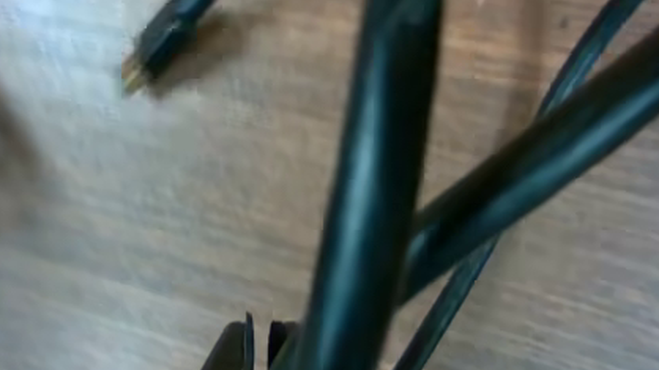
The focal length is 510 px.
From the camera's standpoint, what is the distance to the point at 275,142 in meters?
0.147

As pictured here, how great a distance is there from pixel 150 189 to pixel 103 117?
0.089ft

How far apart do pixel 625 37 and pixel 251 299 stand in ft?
0.401

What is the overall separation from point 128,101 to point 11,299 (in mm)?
81

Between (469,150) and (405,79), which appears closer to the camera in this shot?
(405,79)

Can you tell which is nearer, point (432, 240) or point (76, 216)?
point (432, 240)

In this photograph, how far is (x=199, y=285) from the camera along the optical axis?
0.156 m

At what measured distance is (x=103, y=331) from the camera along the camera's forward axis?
0.162 metres

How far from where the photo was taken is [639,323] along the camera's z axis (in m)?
0.144

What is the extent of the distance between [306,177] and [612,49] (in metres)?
0.085

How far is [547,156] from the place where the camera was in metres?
0.059

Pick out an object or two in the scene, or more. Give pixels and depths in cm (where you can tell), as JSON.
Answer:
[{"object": "plug", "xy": [155, 40], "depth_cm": 14.6}, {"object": "strand", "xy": [376, 161]}]

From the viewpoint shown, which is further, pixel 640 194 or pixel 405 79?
pixel 640 194

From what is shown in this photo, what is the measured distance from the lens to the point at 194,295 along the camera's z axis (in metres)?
0.156

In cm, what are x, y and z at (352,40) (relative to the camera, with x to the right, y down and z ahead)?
(0.6, -4.0, 14.1)

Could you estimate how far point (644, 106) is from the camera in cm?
6.0

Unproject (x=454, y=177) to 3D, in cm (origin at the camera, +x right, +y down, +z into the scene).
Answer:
(3.3, -0.2, 14.3)

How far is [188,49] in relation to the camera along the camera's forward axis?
0.146 meters
